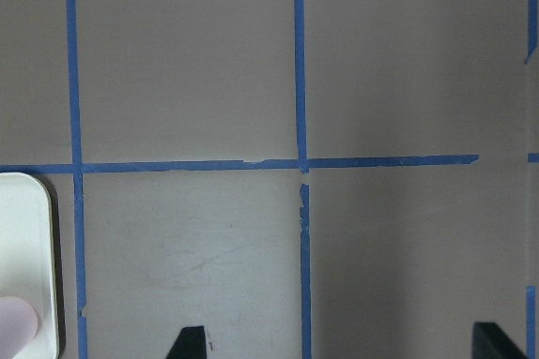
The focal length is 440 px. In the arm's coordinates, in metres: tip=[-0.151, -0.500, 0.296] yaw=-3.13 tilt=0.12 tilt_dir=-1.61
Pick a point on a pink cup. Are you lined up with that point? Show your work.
Pink cup: pixel (14, 327)
Going straight down, the gripper lands at: (316, 234)
Gap right in the image ≈ -0.298 m
Gap up in the image ≈ -0.081 m
Image right, in the arm's axes = (cos(yaw), sin(yaw)) = (cos(-3.13), sin(-3.13)) = (-1.000, -0.012)
Image up, in the arm's axes = (-sin(yaw), cos(yaw)) = (0.012, -1.000)
Move = gap right * image right + gap up * image up = -0.298 * (-1.000, -0.012) + (-0.081) * (0.012, -1.000) = (0.297, 0.085) m
Target = tip + move = (-0.151, -0.500) + (0.297, 0.085) = (0.146, -0.415) m
Distance to move = sqrt(0.297^2 + 0.085^2) = 0.309 m
Lined up (within 0.02 m)? 0.309 >= 0.02, so no
